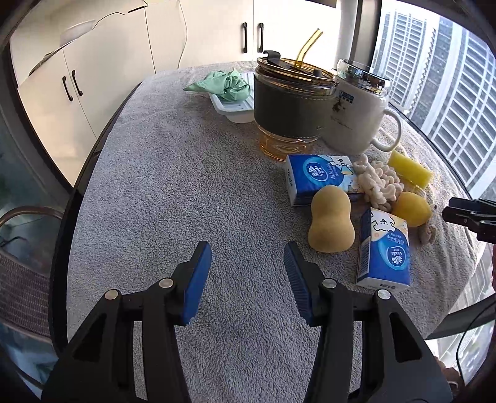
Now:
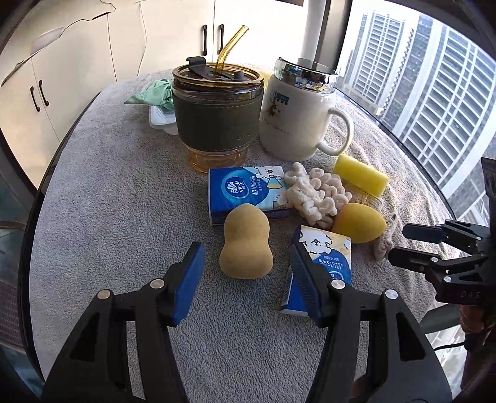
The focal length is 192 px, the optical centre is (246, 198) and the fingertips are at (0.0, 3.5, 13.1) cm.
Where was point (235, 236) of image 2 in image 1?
[325, 212]
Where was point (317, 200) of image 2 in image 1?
[382, 186]
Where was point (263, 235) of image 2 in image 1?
[347, 212]
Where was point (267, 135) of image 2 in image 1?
[330, 129]
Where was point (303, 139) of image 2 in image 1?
[362, 134]
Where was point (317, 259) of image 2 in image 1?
[386, 235]
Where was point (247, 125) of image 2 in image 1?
[323, 117]
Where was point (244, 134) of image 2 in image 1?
[321, 125]
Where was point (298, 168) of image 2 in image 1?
[365, 158]
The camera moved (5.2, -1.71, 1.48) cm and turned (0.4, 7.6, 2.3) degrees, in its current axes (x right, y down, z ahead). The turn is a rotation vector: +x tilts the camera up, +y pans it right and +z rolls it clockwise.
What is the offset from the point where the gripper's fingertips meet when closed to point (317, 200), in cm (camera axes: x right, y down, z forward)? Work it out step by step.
In image 1: (382, 186)
Lens distortion: too large to triangulate
Estimated depth ≈ 16.0 cm
Right of the camera ≈ 6.3 cm
Down from the camera ≈ 0.2 cm
From the fingertips = (right, down, depth) - fingertips = (6.3, 0.2, 16.0) - (0.0, 3.5, 13.1) = (6.3, -3.3, 2.9) cm
Between the fingers? no
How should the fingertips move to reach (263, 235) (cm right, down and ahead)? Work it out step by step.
In image 1: (347, 212)
Lens distortion: too large to triangulate
Estimated depth ≈ 13.7 cm
Right of the camera = (x - centre x) × depth / focal length = (263 - 246) × 13.7 / 192 = 1.2 cm
Down from the camera = (y - centre y) × depth / focal length = (235 - 198) × 13.7 / 192 = 2.6 cm
From the fingertips = (right, down, depth) - fingertips = (1.2, 2.6, 13.7) - (0.0, 3.5, 13.1) = (1.2, -0.9, 0.6) cm
Between the fingers? maybe
